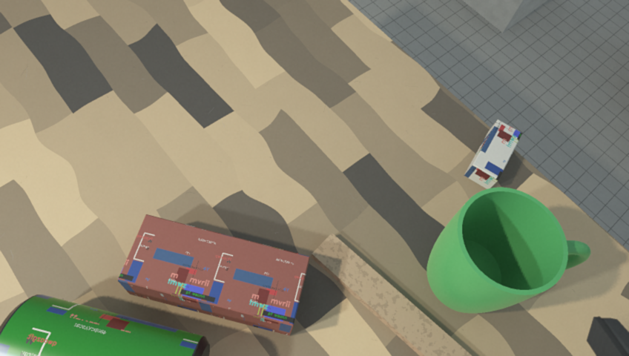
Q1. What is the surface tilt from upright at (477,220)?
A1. 5 deg

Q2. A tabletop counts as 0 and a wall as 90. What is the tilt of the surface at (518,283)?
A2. 84 deg

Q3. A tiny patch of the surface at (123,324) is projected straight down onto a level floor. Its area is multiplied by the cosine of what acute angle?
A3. 50 deg

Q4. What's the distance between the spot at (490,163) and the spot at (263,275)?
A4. 23 centimeters

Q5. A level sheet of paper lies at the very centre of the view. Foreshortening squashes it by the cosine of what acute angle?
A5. 28 deg

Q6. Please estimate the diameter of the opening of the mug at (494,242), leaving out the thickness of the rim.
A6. 7 centimeters

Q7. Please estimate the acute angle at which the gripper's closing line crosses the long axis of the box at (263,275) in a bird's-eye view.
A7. 14 deg

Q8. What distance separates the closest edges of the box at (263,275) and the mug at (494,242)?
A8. 10 centimeters

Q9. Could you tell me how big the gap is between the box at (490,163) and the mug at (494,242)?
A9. 5 centimeters

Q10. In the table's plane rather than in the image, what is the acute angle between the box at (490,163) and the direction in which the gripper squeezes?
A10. 56 deg

